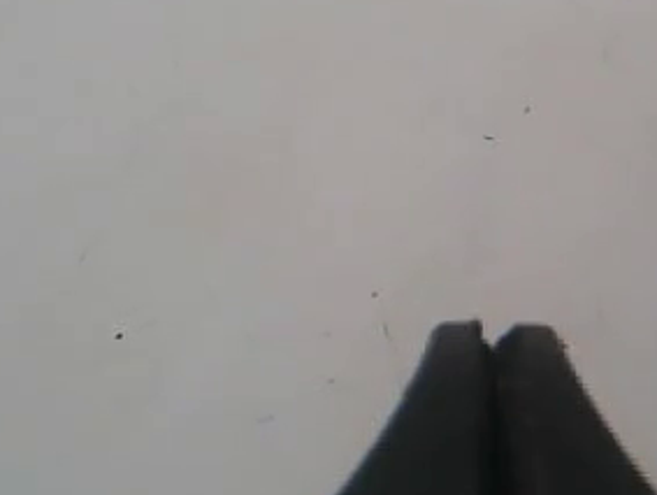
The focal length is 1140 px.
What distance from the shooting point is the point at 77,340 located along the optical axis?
0.30 metres

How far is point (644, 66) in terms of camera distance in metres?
0.33

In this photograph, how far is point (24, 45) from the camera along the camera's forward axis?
1.299 ft

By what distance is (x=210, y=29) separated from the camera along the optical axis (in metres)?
0.38

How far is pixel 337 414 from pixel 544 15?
15.4 centimetres

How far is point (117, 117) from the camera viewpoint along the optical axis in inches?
14.24

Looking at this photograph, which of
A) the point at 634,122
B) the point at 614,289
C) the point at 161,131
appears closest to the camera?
the point at 614,289

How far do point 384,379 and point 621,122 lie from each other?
0.10 meters

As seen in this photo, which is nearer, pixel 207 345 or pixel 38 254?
pixel 207 345

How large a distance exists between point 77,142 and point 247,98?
51mm

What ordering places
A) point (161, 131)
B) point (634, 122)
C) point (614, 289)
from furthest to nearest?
point (161, 131) > point (634, 122) > point (614, 289)

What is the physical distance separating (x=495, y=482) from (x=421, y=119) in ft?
0.81

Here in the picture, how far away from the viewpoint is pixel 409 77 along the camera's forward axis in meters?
0.35

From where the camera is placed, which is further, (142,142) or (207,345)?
(142,142)

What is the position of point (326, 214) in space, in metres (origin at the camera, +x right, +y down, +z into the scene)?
(-0.001, -0.009, 0.317)

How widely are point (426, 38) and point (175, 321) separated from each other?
12.3cm

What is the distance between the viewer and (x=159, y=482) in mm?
273

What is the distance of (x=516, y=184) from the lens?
310 millimetres

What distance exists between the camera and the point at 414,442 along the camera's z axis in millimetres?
93

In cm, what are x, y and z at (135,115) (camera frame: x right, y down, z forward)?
(-5.9, -4.1, 36.1)

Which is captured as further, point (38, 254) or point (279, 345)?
point (38, 254)

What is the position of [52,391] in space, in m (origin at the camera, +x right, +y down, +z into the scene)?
(-0.066, 0.034, 0.296)
